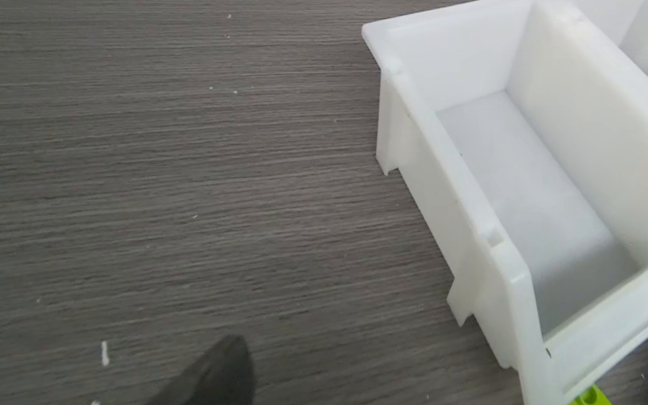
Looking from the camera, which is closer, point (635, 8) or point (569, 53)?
point (569, 53)

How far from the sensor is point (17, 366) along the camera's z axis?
0.240m

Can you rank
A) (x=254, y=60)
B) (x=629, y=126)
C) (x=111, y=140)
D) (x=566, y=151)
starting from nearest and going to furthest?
(x=629, y=126) → (x=566, y=151) → (x=111, y=140) → (x=254, y=60)

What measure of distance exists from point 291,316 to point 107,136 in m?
0.150

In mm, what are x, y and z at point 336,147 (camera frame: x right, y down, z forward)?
(9, -32, 283)

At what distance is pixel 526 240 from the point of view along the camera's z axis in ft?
0.791

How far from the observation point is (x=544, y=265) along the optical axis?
234 millimetres

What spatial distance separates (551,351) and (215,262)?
165 millimetres

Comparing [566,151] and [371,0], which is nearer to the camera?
[566,151]

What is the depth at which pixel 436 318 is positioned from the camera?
0.228 meters

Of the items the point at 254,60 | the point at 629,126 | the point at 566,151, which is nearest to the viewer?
the point at 629,126

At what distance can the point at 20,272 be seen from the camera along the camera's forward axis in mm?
261

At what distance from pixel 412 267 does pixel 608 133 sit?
128 millimetres

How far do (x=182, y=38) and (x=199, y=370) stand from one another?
0.942 ft

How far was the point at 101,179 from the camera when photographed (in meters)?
0.283

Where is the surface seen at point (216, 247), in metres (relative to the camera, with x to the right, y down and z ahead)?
(-0.049, 0.018, 0.258)

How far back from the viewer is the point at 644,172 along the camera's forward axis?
0.651ft

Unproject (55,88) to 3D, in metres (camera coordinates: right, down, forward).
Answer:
(-0.153, -0.068, 0.317)

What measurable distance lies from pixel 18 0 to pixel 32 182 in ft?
0.503

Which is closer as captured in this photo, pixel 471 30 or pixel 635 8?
pixel 471 30

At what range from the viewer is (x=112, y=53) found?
13.08 inches

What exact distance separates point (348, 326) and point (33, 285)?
0.140 m

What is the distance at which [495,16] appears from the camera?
235 mm
